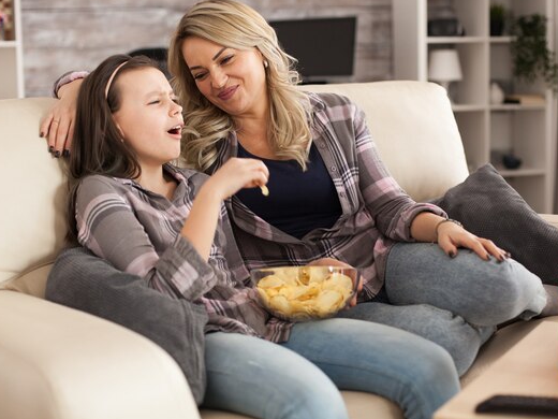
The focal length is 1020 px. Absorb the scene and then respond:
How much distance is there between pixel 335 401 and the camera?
159 cm

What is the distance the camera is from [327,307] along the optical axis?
1.83 m

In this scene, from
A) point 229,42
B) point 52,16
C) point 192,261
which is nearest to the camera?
point 192,261

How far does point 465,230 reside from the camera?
213 cm

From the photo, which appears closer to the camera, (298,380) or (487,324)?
(298,380)

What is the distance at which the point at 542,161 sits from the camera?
540cm

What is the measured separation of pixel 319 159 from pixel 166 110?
414 mm

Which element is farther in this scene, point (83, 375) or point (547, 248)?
point (547, 248)

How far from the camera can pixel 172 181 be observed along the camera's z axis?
2.11m

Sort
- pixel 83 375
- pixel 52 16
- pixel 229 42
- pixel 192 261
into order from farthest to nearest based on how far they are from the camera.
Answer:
pixel 52 16
pixel 229 42
pixel 192 261
pixel 83 375

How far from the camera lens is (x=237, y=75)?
7.33 ft

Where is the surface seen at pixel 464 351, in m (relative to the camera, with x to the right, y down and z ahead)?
(0.35, 0.27, 1.93)

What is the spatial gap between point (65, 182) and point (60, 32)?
3.17 metres

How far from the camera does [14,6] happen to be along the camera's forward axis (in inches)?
186

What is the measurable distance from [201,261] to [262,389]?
0.87ft

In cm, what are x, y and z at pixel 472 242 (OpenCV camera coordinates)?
(39, 7, 203)

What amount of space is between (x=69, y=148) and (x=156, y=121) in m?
0.18

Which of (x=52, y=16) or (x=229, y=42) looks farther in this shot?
(x=52, y=16)

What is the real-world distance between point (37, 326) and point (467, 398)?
0.67 metres

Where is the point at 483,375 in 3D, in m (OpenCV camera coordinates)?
(0.29, 0.24, 1.47)

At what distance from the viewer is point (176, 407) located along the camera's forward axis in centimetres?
142

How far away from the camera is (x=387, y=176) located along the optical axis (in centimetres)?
232

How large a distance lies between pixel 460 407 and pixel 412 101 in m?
1.41
